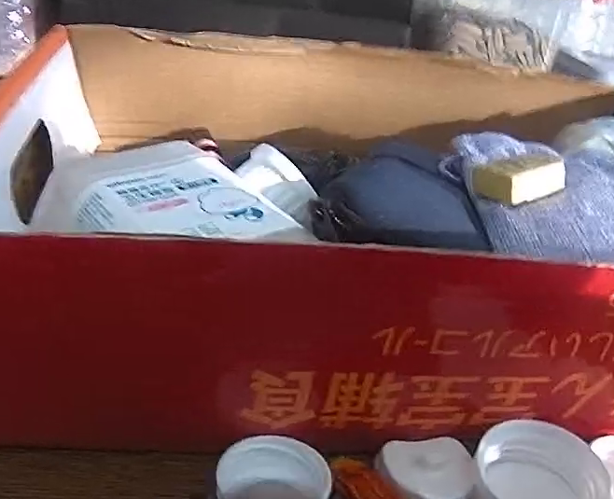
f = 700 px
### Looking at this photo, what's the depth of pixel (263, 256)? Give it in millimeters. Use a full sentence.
Pixel (263, 256) is at a depth of 152 millimetres.

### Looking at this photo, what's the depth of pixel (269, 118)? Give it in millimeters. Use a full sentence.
Pixel (269, 118) is at a depth of 371 millimetres.

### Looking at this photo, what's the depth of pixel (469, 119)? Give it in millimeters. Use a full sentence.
Pixel (469, 119) is at a depth of 385 millimetres.

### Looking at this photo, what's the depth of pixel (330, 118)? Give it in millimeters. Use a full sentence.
Pixel (330, 118) is at a depth of 375 millimetres.

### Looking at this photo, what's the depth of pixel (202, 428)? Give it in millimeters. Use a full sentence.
Pixel (202, 428) is at a depth of 180 millimetres.

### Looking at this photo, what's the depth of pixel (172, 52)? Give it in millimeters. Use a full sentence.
Pixel (172, 52) is at a depth of 348 millimetres.

